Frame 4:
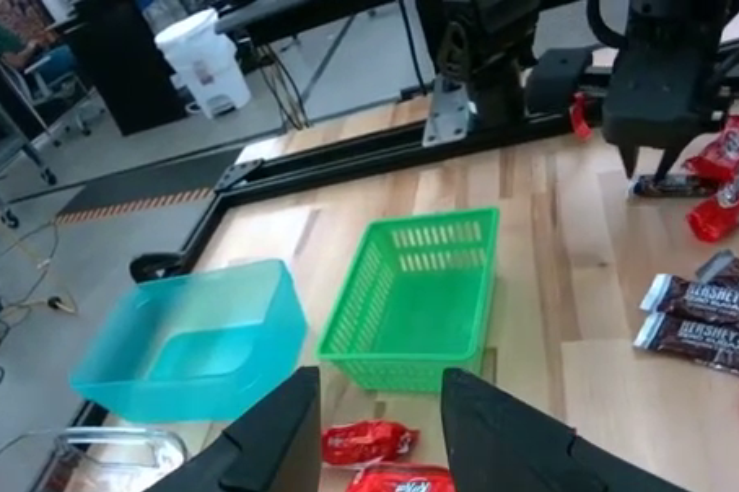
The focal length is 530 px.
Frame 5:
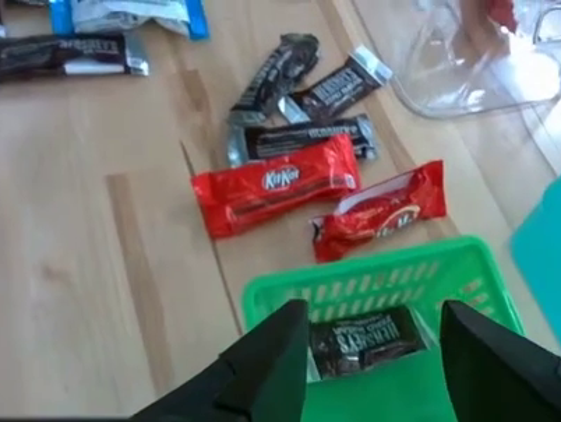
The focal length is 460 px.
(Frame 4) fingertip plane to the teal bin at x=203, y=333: 393mm
